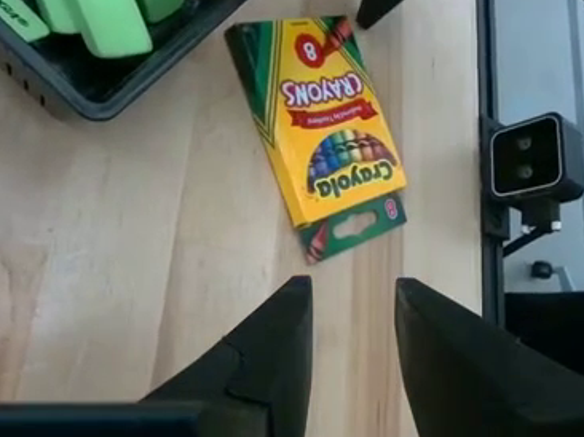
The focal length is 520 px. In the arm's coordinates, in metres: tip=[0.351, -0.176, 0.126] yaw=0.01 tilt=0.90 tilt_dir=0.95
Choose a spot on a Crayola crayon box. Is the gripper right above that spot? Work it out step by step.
Crayola crayon box: pixel (323, 128)
Spot straight below the gripper: (158, 336)
Error right in the image ≈ 0.064 m
Error up in the image ≈ 0.098 m
Image right, in the arm's axes = (cos(yaw), sin(yaw)) = (cos(0.01), sin(0.01)) = (1.000, 0.010)
Image up, in the arm's axes = (-sin(yaw), cos(yaw)) = (-0.010, 1.000)
Move = error right * image right + error up * image up = 0.064 * (1.000, 0.010) + 0.098 * (-0.010, 1.000) = (0.063, 0.099) m
New position = tip + move = (0.351, -0.176) + (0.063, 0.099) = (0.414, -0.077) m
Distance to move = sqrt(0.063^2 + 0.099^2) = 0.117 m
Lined up (within 0.02 m)? 0.117 >= 0.02, so no
